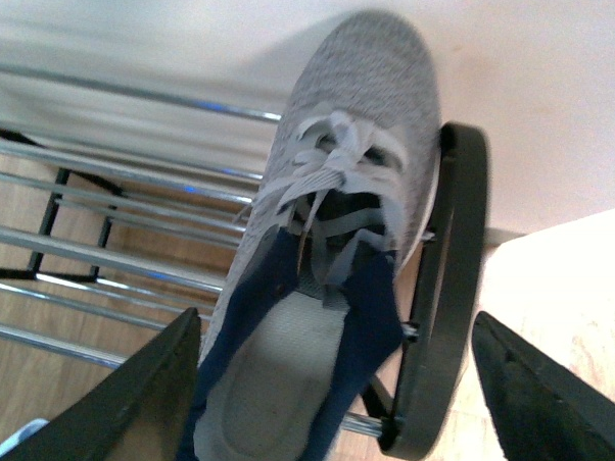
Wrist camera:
Prompt: What's the camera's distance to the surface at (356, 99)?
a: 18.8 centimeters
b: 39.6 centimeters
Response: a

Prompt: What's the camera's distance to the surface at (523, 102)?
a: 26.4 centimeters
b: 13.9 centimeters
c: 7.3 centimeters
Response: a

Prompt: What's the camera's distance to the surface at (8, 41)?
a: 14.7 centimeters
b: 29.9 centimeters
Response: b

Prompt: What's the camera's distance to the surface at (543, 6)?
a: 11.2 centimeters
b: 18.8 centimeters
Response: b

Prompt: What's the camera's distance to the surface at (512, 277)?
a: 70.3 centimeters
b: 154.0 centimeters
c: 32.1 centimeters
d: 14.6 centimeters
Response: a

Prompt: What's the camera's distance to the surface at (513, 423)?
a: 4.5 centimeters
b: 2.5 centimeters
c: 8.3 centimeters
Response: c

Prompt: Where along the depth axis is the surface at (189, 23), counting from the camera?
a: 24.4 centimeters
b: 11.5 centimeters
c: 51.6 centimeters
d: 109.5 centimeters
Response: a

Prompt: Tell me the distance between the surface at (513, 423) and the surface at (512, 277).
a: 40.7 centimeters
b: 118.6 centimeters
c: 69.5 centimeters
Response: c

